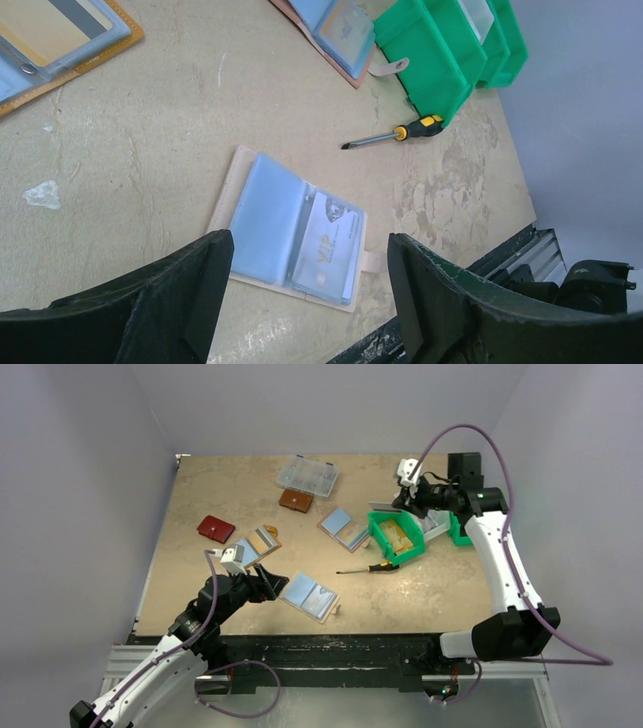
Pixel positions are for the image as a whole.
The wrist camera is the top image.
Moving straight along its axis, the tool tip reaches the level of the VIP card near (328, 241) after 82 mm.
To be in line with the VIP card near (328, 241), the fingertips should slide 10 mm right.
